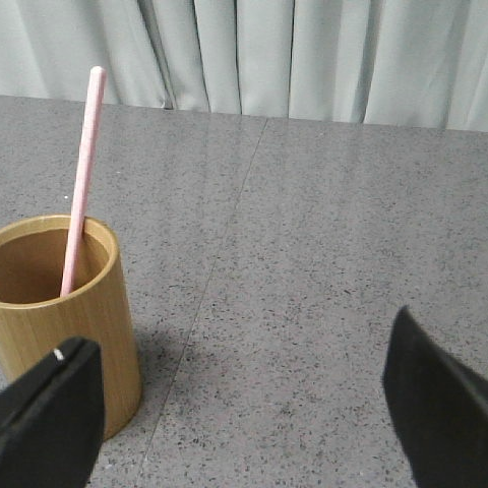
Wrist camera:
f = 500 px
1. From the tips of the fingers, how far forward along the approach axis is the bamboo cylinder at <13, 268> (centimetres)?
18.3
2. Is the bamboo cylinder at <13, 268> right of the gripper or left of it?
left
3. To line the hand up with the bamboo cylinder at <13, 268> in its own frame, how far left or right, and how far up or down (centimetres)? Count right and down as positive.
[-13.8, 5.9]
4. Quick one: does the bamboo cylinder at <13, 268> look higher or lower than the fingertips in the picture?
higher
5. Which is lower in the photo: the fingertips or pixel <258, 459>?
pixel <258, 459>
